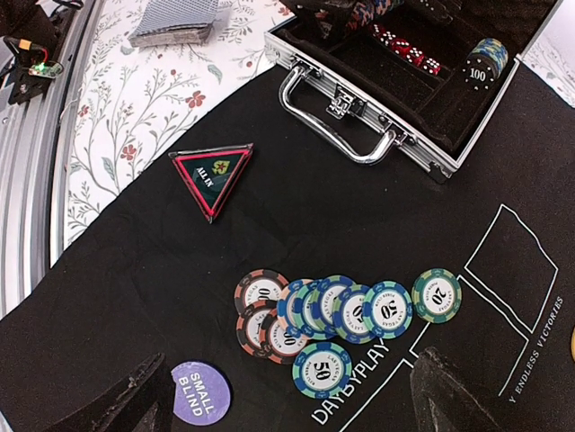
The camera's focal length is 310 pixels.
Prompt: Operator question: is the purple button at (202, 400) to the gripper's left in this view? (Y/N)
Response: Y

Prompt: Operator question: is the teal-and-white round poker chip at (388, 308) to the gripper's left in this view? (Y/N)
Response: N

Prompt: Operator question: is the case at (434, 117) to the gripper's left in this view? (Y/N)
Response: N

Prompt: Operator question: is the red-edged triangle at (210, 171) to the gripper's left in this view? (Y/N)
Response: Y

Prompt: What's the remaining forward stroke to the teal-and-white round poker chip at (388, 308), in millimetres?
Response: About 86 mm along the axis.

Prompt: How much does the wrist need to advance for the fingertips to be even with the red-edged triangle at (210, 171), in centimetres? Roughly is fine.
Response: 16 cm more.

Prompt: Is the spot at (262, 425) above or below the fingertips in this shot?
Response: In the shot, the spot at (262, 425) is below the fingertips.

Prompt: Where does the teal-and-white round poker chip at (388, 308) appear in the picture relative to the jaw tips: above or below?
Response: In the picture, the teal-and-white round poker chip at (388, 308) is above the jaw tips.

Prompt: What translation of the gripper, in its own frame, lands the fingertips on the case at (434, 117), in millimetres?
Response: In the end effector's own frame, reaching the case at (434, 117) takes a move of 128 mm to the right, 62 mm up and 192 mm forward.

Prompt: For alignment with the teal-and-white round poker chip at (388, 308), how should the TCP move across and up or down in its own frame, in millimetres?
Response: Shift 67 mm to the right and 54 mm down.

